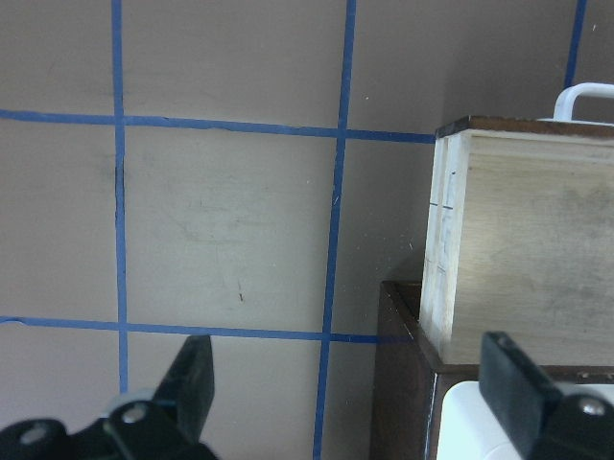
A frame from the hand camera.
If the hand keeps moving straight where it points, how far until the fingertips are level with the white bar handle?

20.9 cm.

How much should the claw move across and up or down to aim at the white bar handle?

Right 19.7 cm and up 10.4 cm.

